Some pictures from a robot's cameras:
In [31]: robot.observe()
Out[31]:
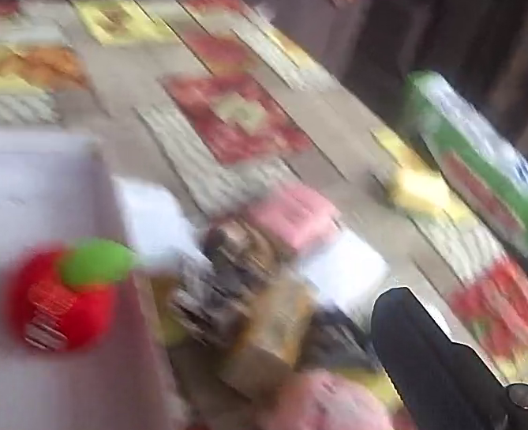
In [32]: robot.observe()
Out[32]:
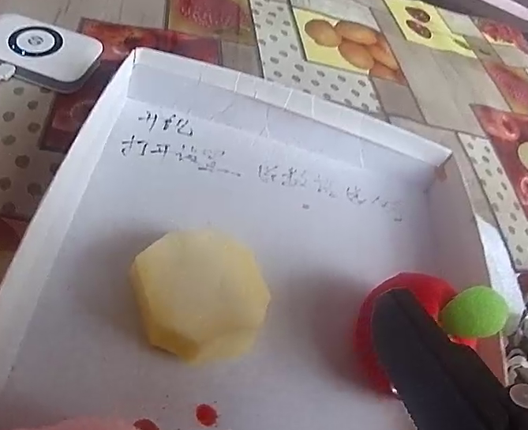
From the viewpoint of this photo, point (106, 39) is 0.37 meters away.
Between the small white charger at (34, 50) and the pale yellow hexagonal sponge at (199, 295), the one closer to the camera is the pale yellow hexagonal sponge.
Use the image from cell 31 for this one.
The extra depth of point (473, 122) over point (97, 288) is 0.51 meters.
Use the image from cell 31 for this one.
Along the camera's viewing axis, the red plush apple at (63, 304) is 0.25 meters out.
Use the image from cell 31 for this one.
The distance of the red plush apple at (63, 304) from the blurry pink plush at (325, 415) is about 0.16 meters.
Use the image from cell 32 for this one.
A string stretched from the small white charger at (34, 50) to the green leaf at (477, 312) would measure 0.33 meters.
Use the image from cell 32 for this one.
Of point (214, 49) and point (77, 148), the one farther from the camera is point (214, 49).
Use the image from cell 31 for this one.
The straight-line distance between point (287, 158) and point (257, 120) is 0.07 meters.
